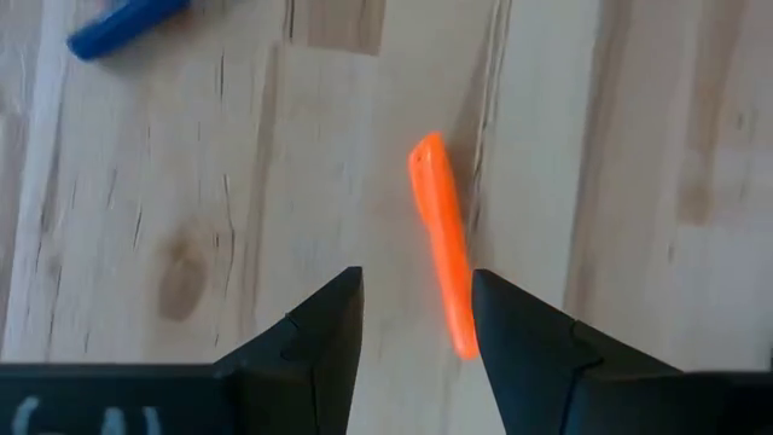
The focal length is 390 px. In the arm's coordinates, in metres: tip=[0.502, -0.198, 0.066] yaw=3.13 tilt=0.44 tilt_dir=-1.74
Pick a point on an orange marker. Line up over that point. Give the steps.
Orange marker: pixel (441, 237)
Where the gripper would land: (409, 280)
Gap right in the image ≈ 0.010 m
Gap up in the image ≈ 0.016 m
Image right, in the arm's axes = (cos(yaw), sin(yaw)) = (cos(3.13), sin(3.13)) = (-1.000, 0.012)
Image up, in the arm's axes = (-sin(yaw), cos(yaw)) = (-0.012, -1.000)
Move = gap right × image right + gap up × image up = 0.010 × (-1.000, 0.012) + 0.016 × (-0.012, -1.000) = (-0.010, -0.016) m
Target = tip + move = (0.502, -0.198) + (-0.010, -0.016) = (0.492, -0.214) m
Distance to move = √((-0.010)² + (-0.016)²) = 0.019 m
Lined up to begin with (within 0.02 m)? 0.019 < 0.02, so yes
